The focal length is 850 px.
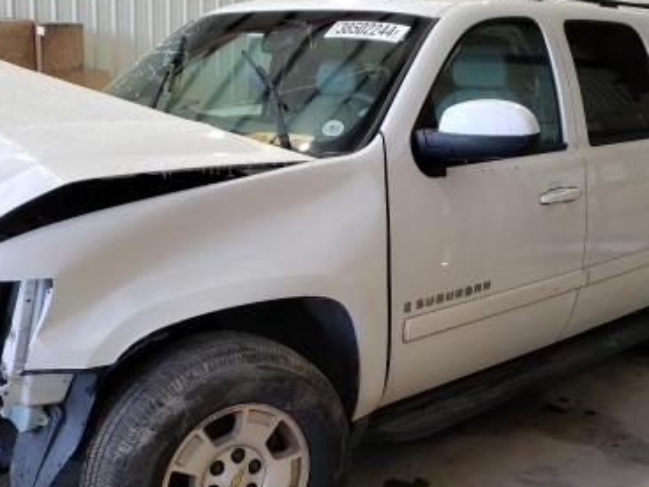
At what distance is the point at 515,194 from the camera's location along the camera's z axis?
9.66ft

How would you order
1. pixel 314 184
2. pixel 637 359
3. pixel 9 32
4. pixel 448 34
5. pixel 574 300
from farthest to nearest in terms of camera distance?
pixel 9 32
pixel 637 359
pixel 574 300
pixel 448 34
pixel 314 184

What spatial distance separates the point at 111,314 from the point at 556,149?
184cm

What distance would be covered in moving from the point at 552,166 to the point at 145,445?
1791 millimetres

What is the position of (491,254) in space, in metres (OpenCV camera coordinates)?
(0.56, 0.04, 2.90)

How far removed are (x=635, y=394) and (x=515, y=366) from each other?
120cm

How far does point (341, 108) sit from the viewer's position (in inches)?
105

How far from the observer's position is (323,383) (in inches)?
95.1

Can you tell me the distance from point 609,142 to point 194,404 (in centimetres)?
207

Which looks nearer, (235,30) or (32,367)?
(32,367)

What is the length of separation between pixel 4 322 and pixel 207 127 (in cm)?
84

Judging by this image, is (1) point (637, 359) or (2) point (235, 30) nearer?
(2) point (235, 30)

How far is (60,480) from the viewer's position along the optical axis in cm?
304

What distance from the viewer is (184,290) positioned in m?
2.12

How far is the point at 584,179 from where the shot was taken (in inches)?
129

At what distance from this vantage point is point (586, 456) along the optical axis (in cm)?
350

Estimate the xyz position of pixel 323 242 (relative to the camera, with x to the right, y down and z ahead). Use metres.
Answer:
(0.00, 0.00, 2.37)

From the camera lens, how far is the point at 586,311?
3528 mm

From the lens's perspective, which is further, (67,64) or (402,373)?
(67,64)

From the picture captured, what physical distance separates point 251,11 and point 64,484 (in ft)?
6.46

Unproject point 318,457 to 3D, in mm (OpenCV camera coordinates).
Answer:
(-18, 623, 2451)

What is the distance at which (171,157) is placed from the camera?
2.16m

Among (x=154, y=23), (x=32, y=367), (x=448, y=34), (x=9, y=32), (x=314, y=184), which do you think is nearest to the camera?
(x=32, y=367)
